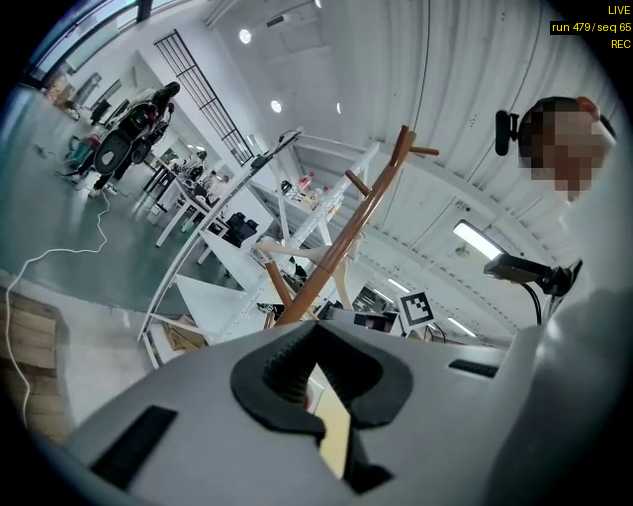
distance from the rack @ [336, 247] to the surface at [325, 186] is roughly 104.0cm
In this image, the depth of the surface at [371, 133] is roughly 140.5cm.
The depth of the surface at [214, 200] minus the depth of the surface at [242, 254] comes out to 248.2cm.
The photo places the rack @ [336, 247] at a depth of 27.0cm.
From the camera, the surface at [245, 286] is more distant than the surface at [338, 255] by 29.6cm.
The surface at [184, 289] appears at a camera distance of 72.0cm.
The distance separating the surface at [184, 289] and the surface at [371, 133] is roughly 225.4cm.
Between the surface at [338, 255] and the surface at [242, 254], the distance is 92.2cm.
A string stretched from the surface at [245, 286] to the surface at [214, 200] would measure 410.4cm.
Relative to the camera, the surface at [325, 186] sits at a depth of 116.6cm.
